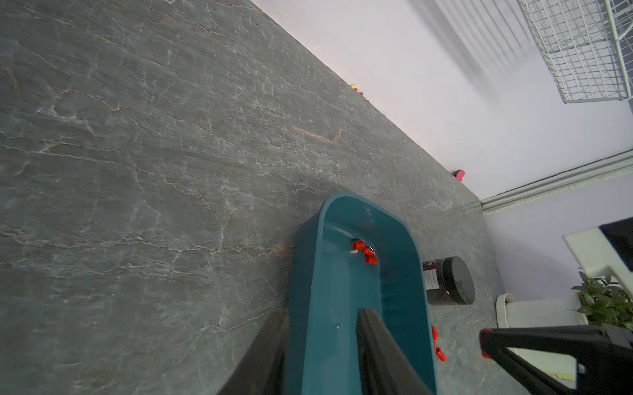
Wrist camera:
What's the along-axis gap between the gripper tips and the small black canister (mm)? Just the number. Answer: 192
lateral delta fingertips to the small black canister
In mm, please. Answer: 200 right
